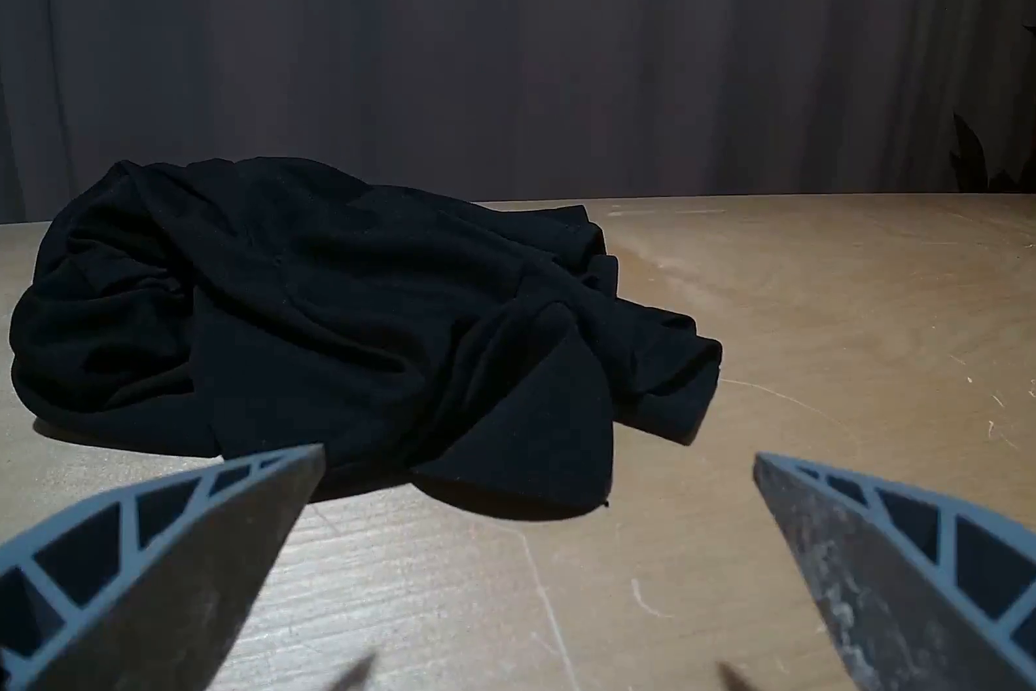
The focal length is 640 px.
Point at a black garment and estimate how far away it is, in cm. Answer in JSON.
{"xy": [346, 321], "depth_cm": 21.4}
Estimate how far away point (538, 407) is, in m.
0.210
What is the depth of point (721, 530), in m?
0.199
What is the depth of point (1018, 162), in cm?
139.9
